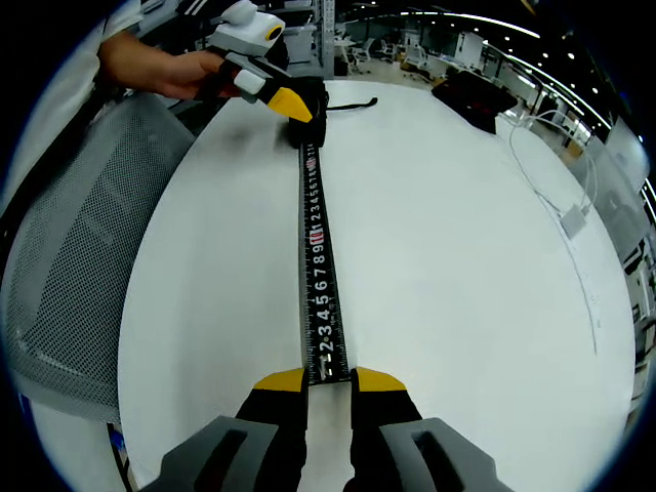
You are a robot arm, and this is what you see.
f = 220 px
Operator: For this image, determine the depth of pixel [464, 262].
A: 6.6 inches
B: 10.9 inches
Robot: A
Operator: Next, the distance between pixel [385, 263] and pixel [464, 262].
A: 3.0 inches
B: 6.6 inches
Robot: A
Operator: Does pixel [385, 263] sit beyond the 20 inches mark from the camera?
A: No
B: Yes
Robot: A
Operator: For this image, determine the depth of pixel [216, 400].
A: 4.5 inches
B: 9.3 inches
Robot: A
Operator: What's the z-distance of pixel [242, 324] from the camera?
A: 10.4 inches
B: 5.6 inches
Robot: B
